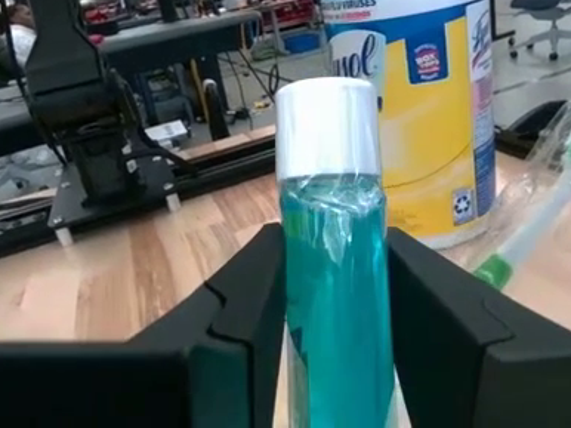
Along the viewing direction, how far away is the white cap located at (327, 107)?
9.8 centimetres.

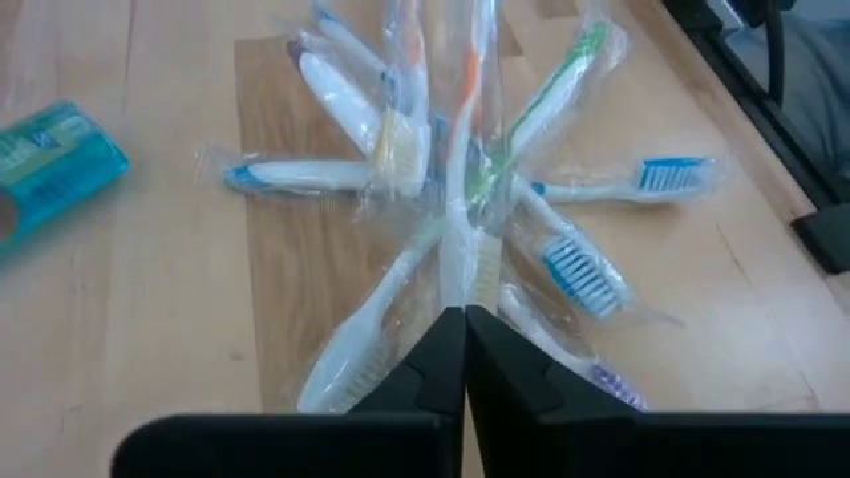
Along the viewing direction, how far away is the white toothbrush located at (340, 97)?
15.6 centimetres.

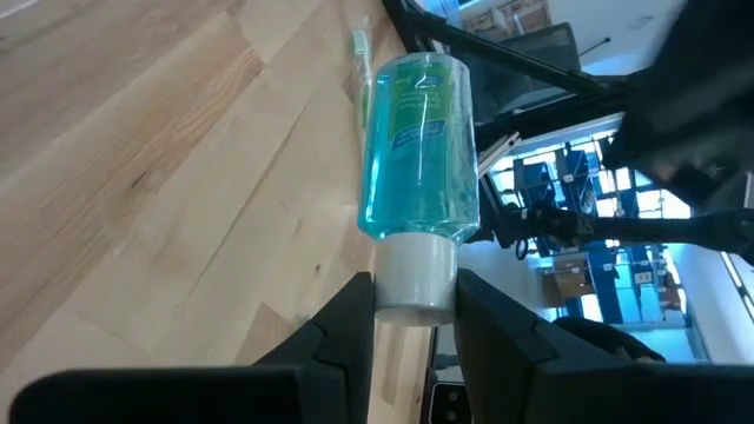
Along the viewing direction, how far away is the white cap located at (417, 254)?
9.7 centimetres.

